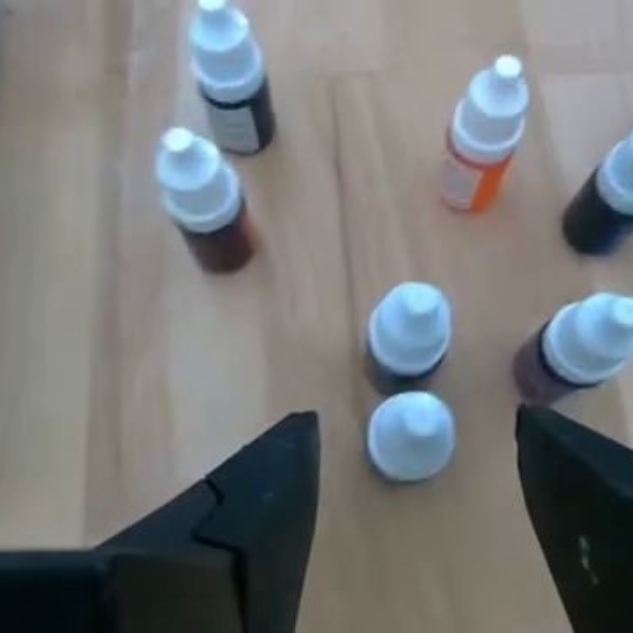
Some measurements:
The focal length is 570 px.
Operator: In comparison with the dark bottle @ x=628, y=187, is the white-capped bottle @ x=487, y=123 positioned left or right in the photo?
Robot: left
Operator: Based on the photo, is the white-capped bottle @ x=487, y=123 too wide to grip with fingers that open to 40 mm? (yes/no)
Robot: no
